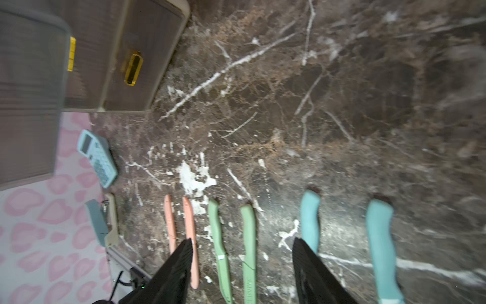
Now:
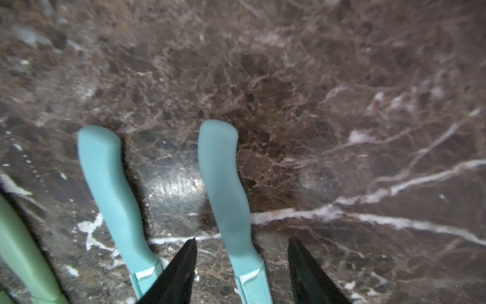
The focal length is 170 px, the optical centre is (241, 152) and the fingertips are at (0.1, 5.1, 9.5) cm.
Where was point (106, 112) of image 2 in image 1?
[315, 184]
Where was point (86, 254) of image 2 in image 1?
[277, 249]
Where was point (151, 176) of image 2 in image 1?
[330, 218]
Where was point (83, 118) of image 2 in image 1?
[302, 185]
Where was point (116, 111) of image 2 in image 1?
[320, 185]
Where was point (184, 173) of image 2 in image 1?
[351, 221]
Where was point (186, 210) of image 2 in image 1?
[347, 242]
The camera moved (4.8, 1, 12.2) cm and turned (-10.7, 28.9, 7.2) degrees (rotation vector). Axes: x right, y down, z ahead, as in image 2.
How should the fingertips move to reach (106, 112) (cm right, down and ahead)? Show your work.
In image 1: (315, 184)
Lens distortion: small
Without the rotation = (315, 184) rotated by (10.7, -28.9, -7.2) degrees = (226, 147)
Shift in x = 226 - 106 = 120 px
Pixels from centre = 226 - 241 = -15 px
Depth = (focal length * move right - pixels from centre * move ahead) / shift = (170 * 4.8 - (-15) * 12.2) / 120 = (816 - (-183)) / 120 = 999 / 120 = 8.3 cm
Right of the camera ~ -6.6 cm
Down from the camera ~ -1.8 cm
Offset = (right, down, depth) - fingertips = (-6.6, -1.8, 8.3) - (0.1, 5.1, 9.5) = (-6.7, -6.9, -1.2) cm
Between the fingers? no
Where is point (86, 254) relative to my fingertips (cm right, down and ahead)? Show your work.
In image 1: (277, 249)
Lens distortion: small
Without the rotation = (277, 249) rotated by (10.7, -28.9, -7.2) degrees = (199, 211)
Shift in x = 199 - 86 = 113 px
Pixels from centre = 199 - 241 = -42 px
Depth = (focal length * move right - pixels from centre * move ahead) / shift = (170 * 4.8 - (-42) * 12.2) / 113 = (816 - (-512.4)) / 113 = 1328.4 / 113 = 11.8 cm
Right of the camera ~ -10.8 cm
Down from the camera ~ 6.6 cm
Offset = (right, down, depth) - fingertips = (-10.8, 6.6, 11.8) - (0.1, 5.1, 9.5) = (-10.9, 1.5, 2.3) cm
Between the fingers? no
